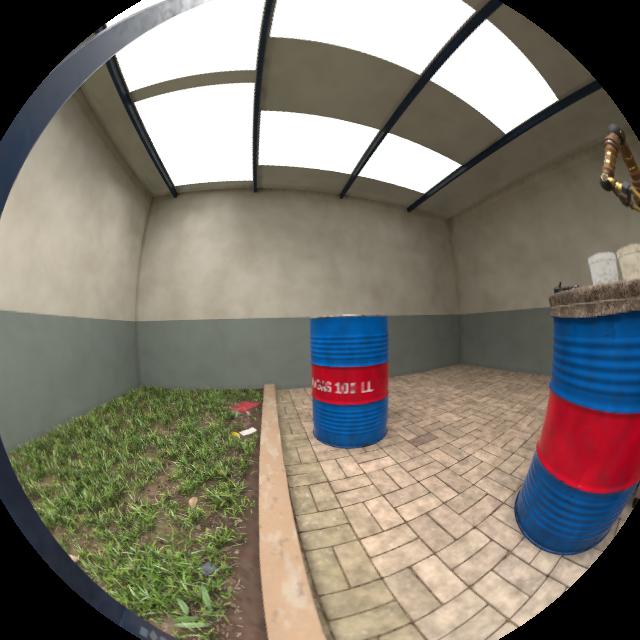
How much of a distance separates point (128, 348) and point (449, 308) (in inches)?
201.20

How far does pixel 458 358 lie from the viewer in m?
3.577

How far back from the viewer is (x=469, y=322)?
3.393 metres

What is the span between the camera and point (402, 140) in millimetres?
1815

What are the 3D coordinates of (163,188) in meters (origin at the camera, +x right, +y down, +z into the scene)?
(-2.312, -1.943, 2.271)

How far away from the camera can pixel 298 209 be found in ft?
9.645

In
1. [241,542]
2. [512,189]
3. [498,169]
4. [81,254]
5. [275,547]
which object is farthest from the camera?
[512,189]

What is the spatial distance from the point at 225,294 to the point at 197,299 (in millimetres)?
392

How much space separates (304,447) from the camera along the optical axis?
1315 mm

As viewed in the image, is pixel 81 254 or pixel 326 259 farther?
pixel 326 259

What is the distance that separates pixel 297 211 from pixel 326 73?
2.026m

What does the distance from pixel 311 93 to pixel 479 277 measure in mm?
3659

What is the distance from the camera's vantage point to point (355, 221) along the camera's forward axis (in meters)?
3.152

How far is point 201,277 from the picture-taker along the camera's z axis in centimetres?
258.5

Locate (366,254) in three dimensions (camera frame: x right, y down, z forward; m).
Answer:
(0.698, -0.984, 3.168)

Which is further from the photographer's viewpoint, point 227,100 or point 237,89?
point 227,100

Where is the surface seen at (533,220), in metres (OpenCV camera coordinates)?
(3.079, -1.435, 1.872)

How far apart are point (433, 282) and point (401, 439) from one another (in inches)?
117.34

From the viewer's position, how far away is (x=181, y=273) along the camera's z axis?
8.247ft

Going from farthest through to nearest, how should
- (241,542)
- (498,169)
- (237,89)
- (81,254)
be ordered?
(498,169) → (81,254) → (237,89) → (241,542)

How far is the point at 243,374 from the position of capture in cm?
267.4

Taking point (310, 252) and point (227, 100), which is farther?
point (310, 252)

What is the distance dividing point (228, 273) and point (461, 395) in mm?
3180
